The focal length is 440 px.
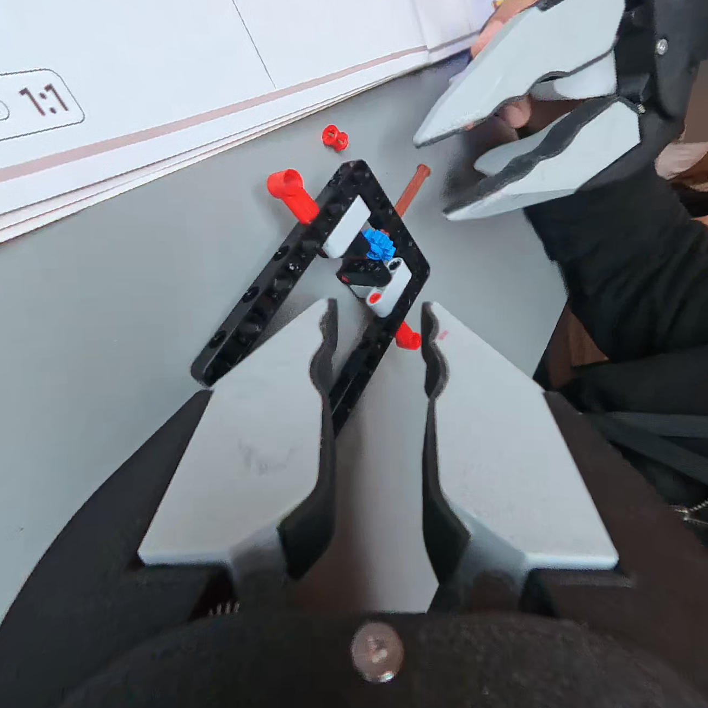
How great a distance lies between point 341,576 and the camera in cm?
17.0

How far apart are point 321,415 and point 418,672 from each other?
0.048m

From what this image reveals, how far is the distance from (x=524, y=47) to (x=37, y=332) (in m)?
0.183

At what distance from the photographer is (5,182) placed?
93 millimetres

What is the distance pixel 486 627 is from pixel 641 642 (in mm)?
20

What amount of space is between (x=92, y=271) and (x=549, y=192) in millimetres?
177

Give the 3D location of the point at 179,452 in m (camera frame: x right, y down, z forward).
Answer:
(-0.031, 0.018, 0.082)

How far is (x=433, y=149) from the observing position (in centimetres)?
24.6

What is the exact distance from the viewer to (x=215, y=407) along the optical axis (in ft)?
0.300

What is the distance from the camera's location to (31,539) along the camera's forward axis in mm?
96

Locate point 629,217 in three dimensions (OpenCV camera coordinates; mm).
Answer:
(241, -119, 364)

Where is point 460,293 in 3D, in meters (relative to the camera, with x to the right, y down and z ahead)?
(0.066, -0.038, 0.266)

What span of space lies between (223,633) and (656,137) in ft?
0.835

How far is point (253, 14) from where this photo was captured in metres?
0.143

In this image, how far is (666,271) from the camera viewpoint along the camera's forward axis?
391 millimetres

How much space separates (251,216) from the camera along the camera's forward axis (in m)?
0.143

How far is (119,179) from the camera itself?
112mm

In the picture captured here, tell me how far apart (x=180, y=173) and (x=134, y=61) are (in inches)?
1.09
